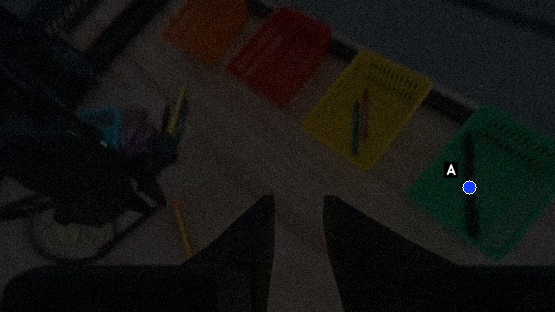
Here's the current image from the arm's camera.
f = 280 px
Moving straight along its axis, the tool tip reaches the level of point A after twenty-three centimetres.
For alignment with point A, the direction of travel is right.
